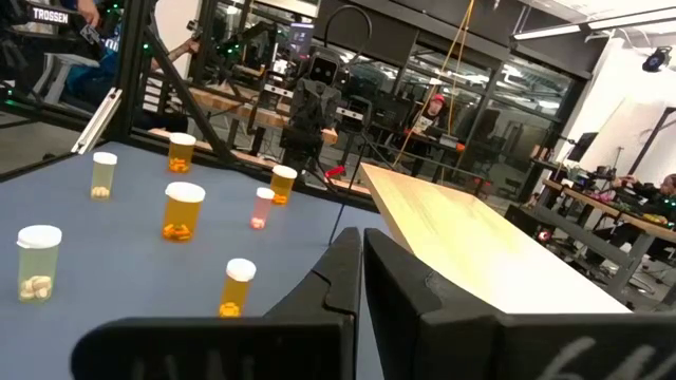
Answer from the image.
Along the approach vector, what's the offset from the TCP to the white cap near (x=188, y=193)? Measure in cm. Close to 32.9 cm.
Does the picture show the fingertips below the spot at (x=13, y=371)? No.
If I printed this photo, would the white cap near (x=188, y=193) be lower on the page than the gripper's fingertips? No.
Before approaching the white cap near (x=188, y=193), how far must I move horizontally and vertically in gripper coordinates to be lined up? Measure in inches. The sideways and vertical offset from the gripper's axis to the white cap near (x=188, y=193) is 8.1 in left and 4.3 in down.
